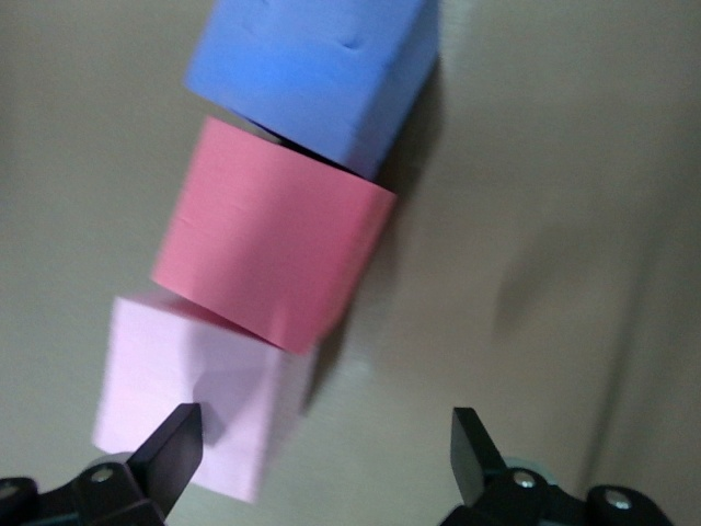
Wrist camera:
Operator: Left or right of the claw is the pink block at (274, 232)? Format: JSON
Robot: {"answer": "left"}
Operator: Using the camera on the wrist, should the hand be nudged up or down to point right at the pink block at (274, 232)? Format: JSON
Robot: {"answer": "up"}
